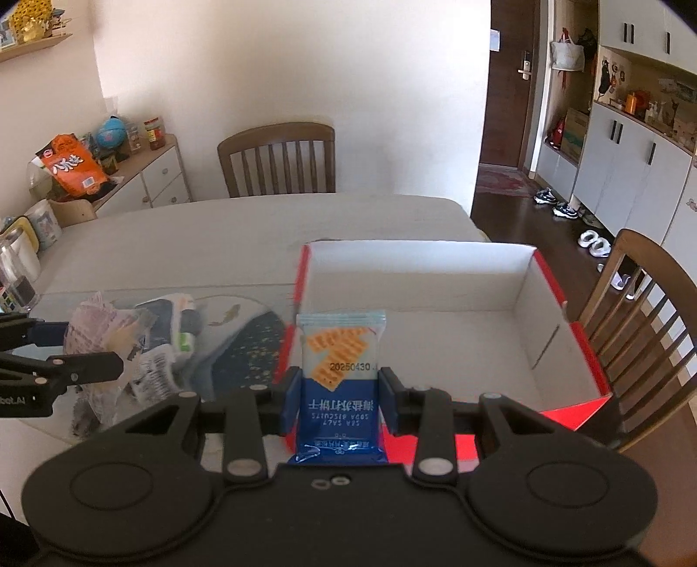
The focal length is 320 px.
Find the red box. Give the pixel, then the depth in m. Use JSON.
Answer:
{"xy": [579, 349], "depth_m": 0.239}

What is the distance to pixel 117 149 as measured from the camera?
1038 mm

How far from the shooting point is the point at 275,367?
0.369 metres

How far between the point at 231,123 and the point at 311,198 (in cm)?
75.9

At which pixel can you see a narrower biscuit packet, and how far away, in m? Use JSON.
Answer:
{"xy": [340, 371], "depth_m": 0.145}

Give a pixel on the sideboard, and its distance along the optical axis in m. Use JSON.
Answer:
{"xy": [144, 179], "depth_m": 0.957}

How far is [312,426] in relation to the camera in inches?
5.26

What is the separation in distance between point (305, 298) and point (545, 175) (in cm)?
290.5

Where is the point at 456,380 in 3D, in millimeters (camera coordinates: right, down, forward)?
(128, 88, 340)

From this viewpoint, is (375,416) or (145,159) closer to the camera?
(375,416)

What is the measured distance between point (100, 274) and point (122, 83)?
41.23 inches

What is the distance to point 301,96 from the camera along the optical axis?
1.040 metres

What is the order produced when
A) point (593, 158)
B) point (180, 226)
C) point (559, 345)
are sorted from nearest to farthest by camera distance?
point (559, 345) < point (180, 226) < point (593, 158)

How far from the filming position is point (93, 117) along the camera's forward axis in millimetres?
920

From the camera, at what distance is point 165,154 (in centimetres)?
107.2

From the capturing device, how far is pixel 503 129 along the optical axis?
93.70 inches

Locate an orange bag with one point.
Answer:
(73, 168)

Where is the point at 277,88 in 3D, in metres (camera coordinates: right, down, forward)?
(-0.237, -0.792, 1.017)

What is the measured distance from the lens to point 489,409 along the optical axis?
8.0 cm

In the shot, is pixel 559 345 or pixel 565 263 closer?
pixel 559 345

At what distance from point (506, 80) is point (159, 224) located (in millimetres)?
2869
